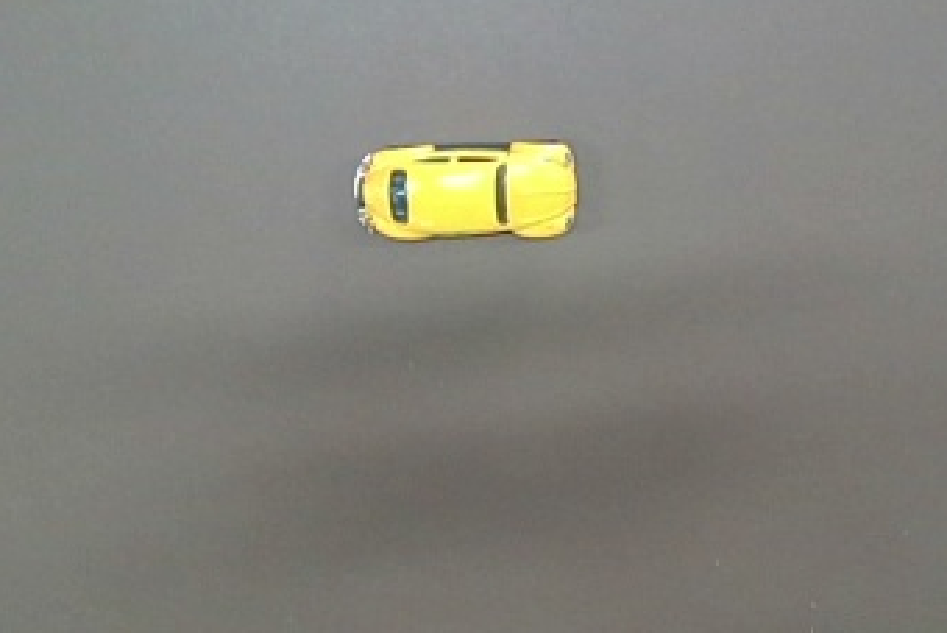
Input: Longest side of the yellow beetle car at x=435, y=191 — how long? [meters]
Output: I make the yellow beetle car at x=435, y=191 about 0.110 m.
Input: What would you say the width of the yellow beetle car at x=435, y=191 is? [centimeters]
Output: About 4.6 cm, judging by the image.
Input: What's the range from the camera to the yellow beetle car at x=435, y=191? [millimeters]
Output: It's about 522 mm away.
